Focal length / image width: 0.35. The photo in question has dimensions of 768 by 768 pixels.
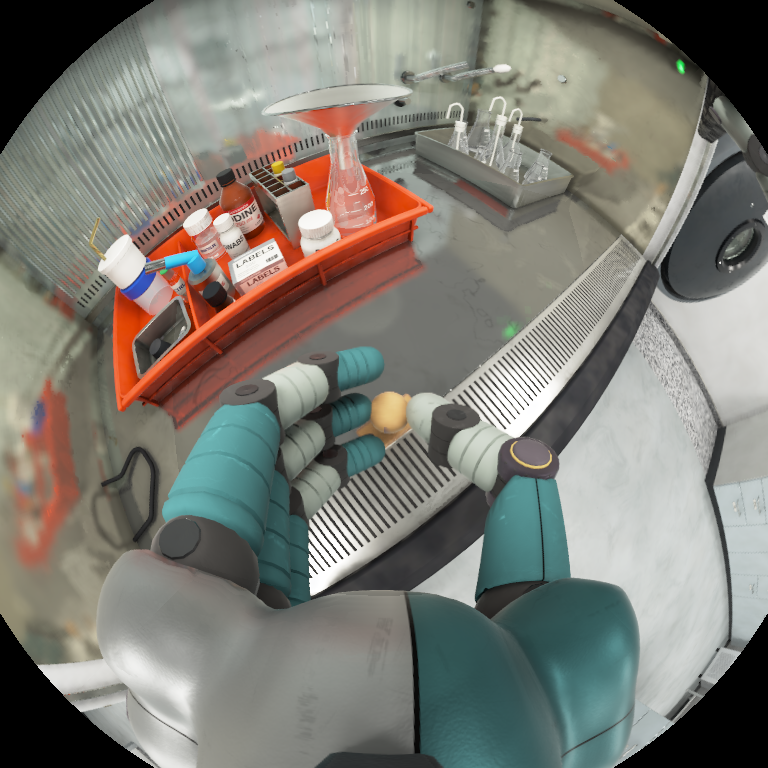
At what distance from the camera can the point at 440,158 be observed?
48.7 centimetres

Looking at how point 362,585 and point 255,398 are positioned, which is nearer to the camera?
point 255,398

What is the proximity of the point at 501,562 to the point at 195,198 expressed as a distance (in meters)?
0.71

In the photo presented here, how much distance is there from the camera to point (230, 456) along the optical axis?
72 millimetres

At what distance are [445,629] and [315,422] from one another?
14.7cm

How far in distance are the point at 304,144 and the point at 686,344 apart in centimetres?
259.4

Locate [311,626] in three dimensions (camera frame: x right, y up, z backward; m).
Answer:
(-0.011, -0.036, -0.028)

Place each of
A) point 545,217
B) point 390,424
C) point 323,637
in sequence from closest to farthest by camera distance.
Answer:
1. point 323,637
2. point 390,424
3. point 545,217

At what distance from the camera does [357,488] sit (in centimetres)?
28.7

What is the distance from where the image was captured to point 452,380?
325 millimetres

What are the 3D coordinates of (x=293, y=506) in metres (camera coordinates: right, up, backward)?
(-0.053, -0.072, -0.140)

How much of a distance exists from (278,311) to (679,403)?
7.596ft

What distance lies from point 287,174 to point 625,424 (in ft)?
5.61

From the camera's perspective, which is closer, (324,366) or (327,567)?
(324,366)

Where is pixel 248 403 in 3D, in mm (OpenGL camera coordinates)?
(-57, -8, -103)

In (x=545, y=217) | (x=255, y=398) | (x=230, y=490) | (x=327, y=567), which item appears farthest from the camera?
(x=545, y=217)

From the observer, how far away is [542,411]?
0.31m

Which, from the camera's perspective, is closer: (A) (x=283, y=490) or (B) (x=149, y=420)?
(A) (x=283, y=490)

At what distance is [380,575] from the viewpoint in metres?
0.23

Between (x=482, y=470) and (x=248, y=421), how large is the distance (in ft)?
0.38

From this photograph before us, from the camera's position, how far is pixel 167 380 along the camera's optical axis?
0.30 m

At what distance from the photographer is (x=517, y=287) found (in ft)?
1.23

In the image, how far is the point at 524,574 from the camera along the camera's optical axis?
0.06 meters
